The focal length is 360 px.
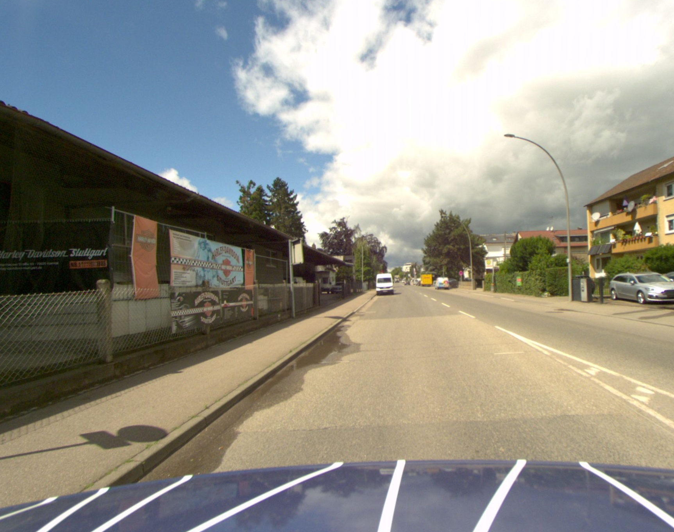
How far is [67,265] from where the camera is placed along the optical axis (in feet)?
25.6

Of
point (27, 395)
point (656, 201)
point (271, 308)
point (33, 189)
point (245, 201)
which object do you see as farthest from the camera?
point (245, 201)

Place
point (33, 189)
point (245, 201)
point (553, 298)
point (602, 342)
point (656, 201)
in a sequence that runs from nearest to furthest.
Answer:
point (602, 342) < point (33, 189) < point (553, 298) < point (656, 201) < point (245, 201)

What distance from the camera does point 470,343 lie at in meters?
8.47

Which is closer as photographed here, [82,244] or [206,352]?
[82,244]

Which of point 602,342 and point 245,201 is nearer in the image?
point 602,342

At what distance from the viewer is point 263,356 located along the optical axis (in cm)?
822

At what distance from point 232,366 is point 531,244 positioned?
2505cm

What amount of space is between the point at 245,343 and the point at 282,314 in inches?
270

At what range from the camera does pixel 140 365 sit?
675 centimetres

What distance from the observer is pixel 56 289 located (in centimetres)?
781

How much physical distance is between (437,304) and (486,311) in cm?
588

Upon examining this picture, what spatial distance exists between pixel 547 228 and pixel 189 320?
7181 cm

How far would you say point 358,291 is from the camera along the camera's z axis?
4382 cm

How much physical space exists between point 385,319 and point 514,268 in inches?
735

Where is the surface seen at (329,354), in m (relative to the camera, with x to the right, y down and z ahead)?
(-0.10, 2.17, 8.74)

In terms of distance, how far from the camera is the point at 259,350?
356 inches

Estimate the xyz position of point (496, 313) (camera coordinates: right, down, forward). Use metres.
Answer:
(7.34, 2.18, 15.14)

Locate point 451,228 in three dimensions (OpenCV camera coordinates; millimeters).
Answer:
(18494, -5867, 54495)

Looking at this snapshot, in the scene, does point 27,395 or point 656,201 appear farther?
point 656,201

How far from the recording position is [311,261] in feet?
153

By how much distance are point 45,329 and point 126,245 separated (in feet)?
6.74

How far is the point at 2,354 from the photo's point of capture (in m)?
7.99
